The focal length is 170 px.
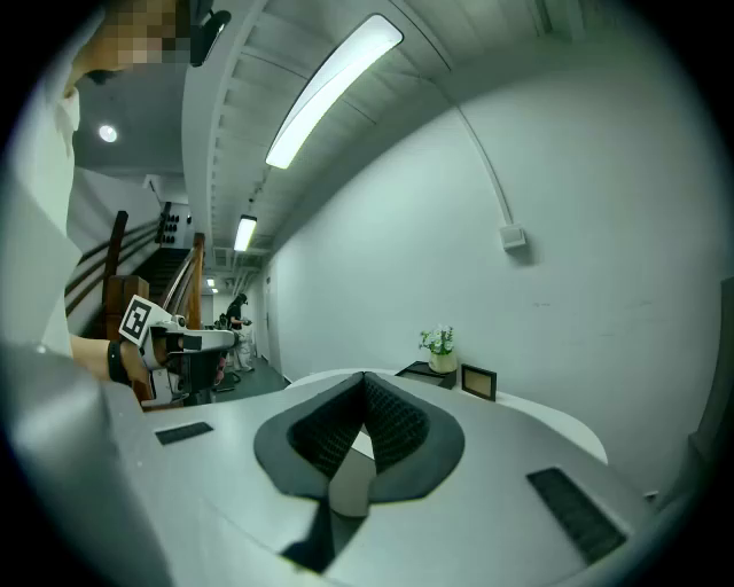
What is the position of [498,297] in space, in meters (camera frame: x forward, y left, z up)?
(0.596, -0.524, -0.029)

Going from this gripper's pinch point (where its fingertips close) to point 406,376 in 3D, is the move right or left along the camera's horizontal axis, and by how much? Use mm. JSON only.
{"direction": "right", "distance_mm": 177}

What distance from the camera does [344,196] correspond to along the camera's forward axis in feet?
4.434

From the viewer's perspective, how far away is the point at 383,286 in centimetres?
104.3

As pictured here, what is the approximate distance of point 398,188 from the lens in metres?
0.953

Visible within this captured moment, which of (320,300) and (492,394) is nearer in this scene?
(492,394)

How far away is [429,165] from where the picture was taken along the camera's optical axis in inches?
31.25

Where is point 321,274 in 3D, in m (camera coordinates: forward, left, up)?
(1.593, 0.427, 0.148)

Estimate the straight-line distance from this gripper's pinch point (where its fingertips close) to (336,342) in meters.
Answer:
1.379

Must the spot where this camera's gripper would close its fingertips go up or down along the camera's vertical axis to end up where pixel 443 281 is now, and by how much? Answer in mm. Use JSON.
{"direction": "up", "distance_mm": 95}

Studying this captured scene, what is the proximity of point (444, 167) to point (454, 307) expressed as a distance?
0.706 meters

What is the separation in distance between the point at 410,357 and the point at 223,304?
529.7cm

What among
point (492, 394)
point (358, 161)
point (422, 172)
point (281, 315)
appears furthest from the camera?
point (281, 315)

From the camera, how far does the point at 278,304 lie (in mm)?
2672

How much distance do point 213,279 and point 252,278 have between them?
45.44 inches

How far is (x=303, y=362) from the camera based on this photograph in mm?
1934

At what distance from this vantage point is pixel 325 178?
5.347 ft

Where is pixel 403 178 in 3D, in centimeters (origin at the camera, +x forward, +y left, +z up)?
(92.2, -21.6, 67.3)

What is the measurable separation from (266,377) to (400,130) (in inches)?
151.45

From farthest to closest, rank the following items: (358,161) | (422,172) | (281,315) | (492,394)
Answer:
(281,315)
(358,161)
(422,172)
(492,394)

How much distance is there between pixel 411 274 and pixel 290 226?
2110 mm

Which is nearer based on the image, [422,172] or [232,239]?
[422,172]

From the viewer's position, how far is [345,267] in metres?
1.324

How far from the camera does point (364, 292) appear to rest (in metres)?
1.171

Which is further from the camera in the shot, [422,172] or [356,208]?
[356,208]

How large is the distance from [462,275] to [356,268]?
734 mm

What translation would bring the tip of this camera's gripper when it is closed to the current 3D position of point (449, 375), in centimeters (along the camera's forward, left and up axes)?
(50.3, -33.2, -28.5)
